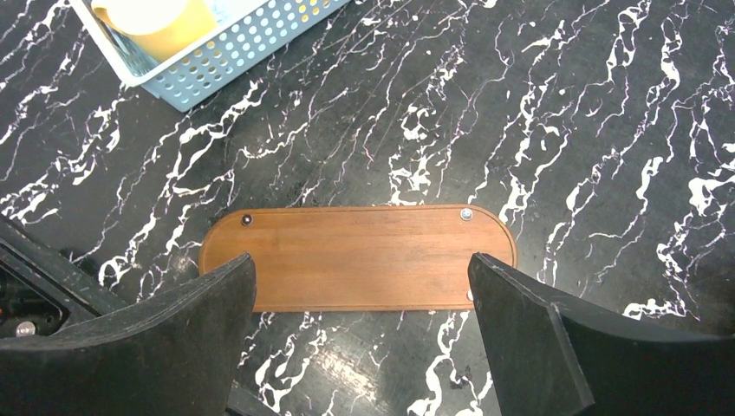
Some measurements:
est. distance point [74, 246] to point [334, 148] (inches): 12.1
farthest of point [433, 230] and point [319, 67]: point [319, 67]
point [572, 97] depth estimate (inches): 16.3
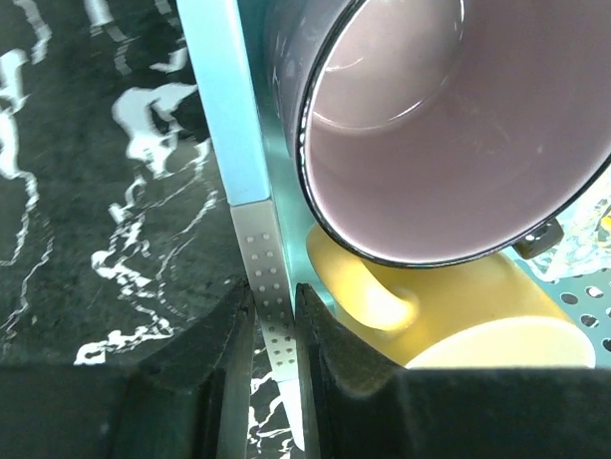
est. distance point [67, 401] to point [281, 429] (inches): 13.2
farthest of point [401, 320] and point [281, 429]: point [281, 429]
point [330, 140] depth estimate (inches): 6.3
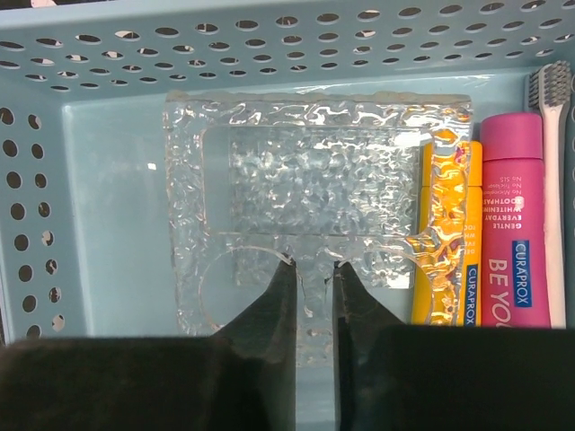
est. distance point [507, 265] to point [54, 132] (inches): 9.5
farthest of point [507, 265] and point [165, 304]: point [165, 304]
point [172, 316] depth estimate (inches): 9.0
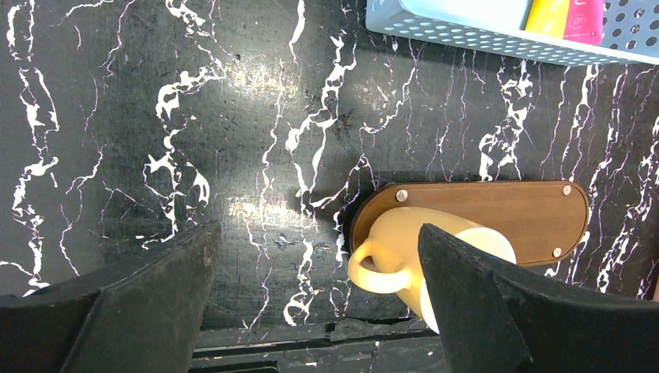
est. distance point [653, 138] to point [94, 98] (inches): 25.8
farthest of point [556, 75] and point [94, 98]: point [556, 75]
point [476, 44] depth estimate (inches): 12.3
